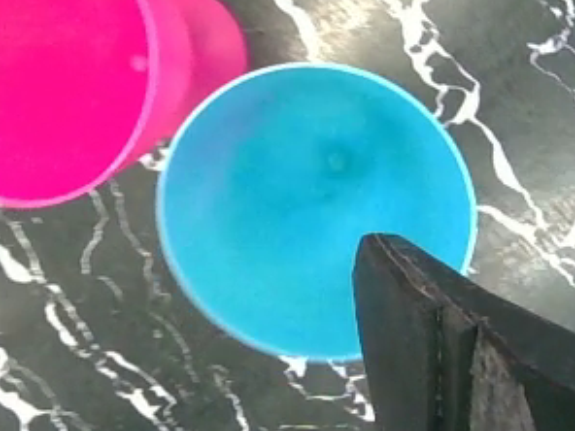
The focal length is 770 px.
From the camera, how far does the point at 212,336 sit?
0.393 m

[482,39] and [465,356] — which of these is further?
[482,39]

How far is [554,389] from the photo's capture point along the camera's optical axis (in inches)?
2.99

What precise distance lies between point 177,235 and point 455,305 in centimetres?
12.1

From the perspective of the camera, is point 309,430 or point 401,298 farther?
point 309,430

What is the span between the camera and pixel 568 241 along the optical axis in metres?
0.363

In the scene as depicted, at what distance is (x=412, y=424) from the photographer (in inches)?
4.65

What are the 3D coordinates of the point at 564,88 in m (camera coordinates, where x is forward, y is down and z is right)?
(0.350, -0.057, 0.122)

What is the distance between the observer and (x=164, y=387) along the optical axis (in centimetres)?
40.2

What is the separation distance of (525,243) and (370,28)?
4.81 inches

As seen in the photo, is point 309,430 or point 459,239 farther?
point 309,430

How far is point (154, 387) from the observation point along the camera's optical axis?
0.402 m

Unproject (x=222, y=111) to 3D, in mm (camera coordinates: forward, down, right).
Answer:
(214, -29, -19)

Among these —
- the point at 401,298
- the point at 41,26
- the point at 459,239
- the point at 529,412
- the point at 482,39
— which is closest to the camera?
the point at 529,412

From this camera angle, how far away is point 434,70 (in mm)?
355

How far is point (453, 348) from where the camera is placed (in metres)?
0.100

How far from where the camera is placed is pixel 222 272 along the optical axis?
226mm

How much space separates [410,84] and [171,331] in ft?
0.563

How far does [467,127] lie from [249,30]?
0.111 metres

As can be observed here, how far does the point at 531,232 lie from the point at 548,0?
104 mm

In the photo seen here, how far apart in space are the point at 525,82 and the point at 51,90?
0.690 ft

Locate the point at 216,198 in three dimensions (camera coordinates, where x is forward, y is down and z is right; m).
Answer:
(0.233, -0.005, -0.022)

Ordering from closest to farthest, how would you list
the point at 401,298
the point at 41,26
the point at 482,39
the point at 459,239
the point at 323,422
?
the point at 401,298 → the point at 459,239 → the point at 41,26 → the point at 482,39 → the point at 323,422
